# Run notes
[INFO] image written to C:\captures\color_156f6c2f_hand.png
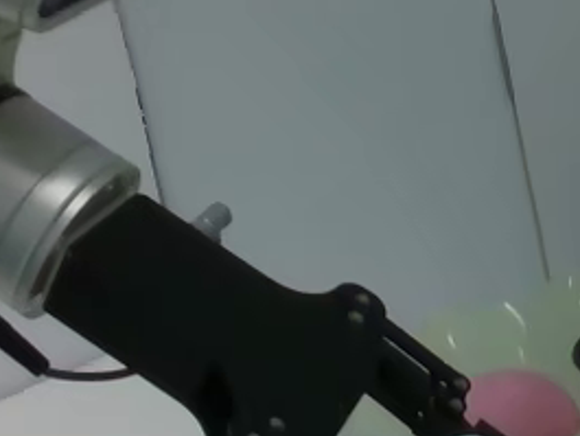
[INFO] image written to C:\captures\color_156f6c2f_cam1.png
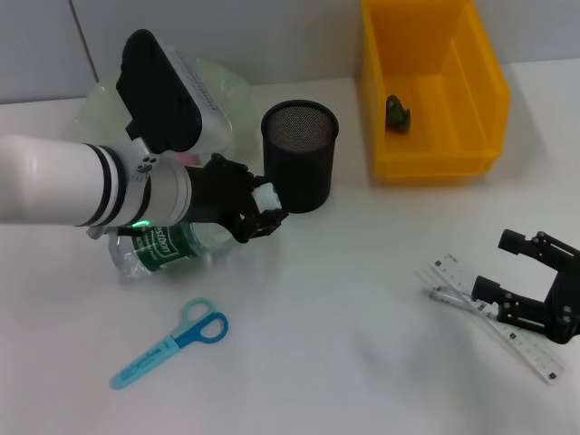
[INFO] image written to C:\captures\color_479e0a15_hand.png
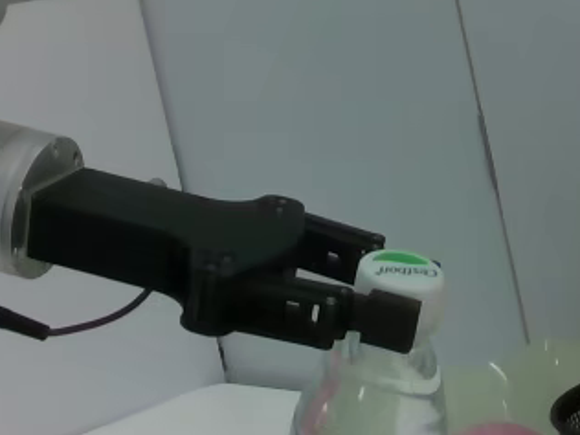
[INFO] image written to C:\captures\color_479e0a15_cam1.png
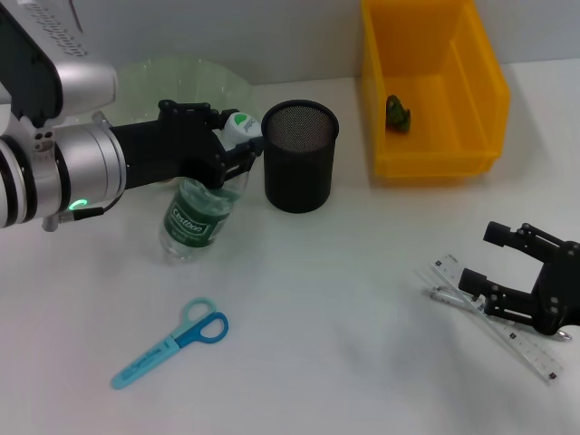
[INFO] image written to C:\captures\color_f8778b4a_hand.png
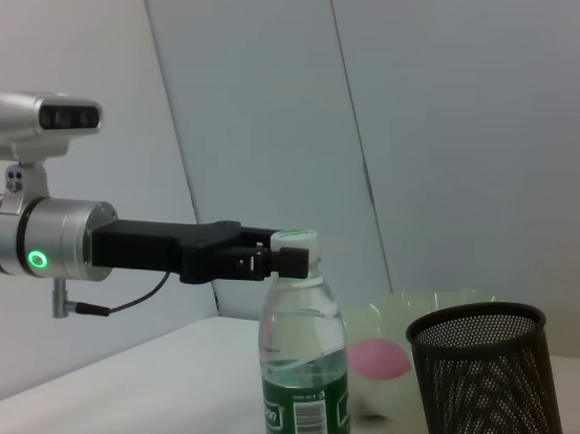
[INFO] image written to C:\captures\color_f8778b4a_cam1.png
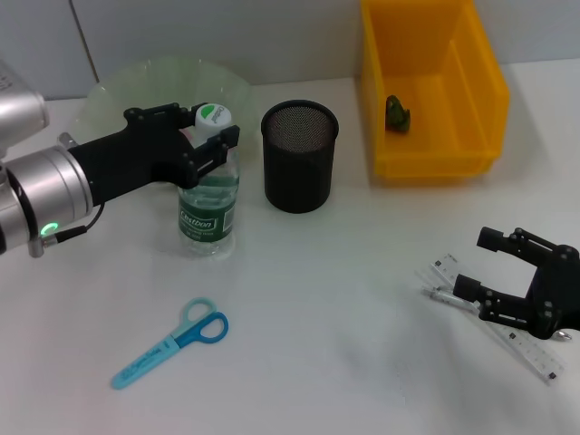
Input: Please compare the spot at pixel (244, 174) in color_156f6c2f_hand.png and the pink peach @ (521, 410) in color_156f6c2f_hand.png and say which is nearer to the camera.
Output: pink peach @ (521, 410) in color_156f6c2f_hand.png
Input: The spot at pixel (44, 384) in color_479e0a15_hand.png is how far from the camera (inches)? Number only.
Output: 37.3
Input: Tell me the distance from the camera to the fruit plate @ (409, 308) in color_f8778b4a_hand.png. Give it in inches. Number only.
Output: 25.6
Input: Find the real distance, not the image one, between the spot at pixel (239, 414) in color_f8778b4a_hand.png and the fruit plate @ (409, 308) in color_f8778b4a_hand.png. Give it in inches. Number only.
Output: 7.9
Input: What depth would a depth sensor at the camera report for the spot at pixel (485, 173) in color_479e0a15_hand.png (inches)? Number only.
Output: 27.6
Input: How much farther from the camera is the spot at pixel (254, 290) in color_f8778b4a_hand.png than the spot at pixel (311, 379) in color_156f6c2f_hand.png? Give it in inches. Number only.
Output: 20.7
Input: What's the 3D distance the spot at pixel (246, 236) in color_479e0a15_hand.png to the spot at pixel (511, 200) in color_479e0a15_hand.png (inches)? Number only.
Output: 12.7
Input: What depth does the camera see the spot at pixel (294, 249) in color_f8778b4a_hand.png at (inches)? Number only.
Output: 16.6
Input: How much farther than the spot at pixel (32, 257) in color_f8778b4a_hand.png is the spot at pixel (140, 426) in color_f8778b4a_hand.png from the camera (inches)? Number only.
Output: 6.3
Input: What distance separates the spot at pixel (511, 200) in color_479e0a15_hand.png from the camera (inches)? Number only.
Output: 27.1
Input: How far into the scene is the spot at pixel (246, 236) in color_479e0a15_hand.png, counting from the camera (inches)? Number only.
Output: 16.0
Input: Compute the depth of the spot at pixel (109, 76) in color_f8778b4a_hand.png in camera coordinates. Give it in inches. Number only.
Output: 36.9
